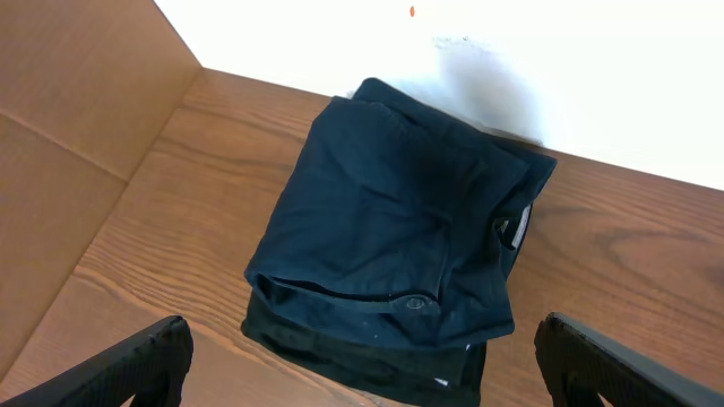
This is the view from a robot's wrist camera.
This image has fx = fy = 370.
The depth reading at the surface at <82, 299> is four hundred sixty-five millimetres.
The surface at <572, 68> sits three hundred thirty-three millimetres from the camera.
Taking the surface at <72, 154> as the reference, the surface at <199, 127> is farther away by one hundred twelve millimetres.
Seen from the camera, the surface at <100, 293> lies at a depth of four hundred sixty-five millimetres.
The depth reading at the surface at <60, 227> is four hundred forty-seven millimetres.
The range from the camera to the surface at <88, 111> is four hundred thirty-six millimetres.
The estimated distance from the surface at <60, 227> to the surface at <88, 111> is one hundred forty-eight millimetres.
